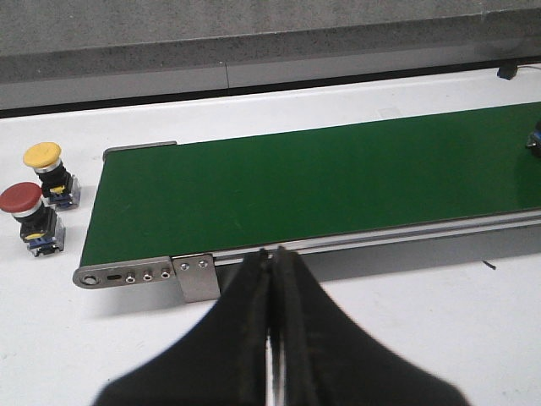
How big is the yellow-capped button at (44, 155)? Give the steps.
Real size: about 3.7 cm
Edges: (24, 155), (59, 155)
Apparent size = 59 - 24 = 35 px
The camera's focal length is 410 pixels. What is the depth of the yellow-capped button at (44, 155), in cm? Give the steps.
Distance from the camera = focal length * real size / apparent size = 410 * 3.7 / 35 = 43.3 cm
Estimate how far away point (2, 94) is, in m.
0.600
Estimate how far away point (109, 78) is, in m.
0.600
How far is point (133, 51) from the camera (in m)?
0.570
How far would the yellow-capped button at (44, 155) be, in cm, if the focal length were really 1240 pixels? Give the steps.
Distance from the camera = focal length * real size / apparent size = 1240 * 3.7 / 35 = 131.1 cm
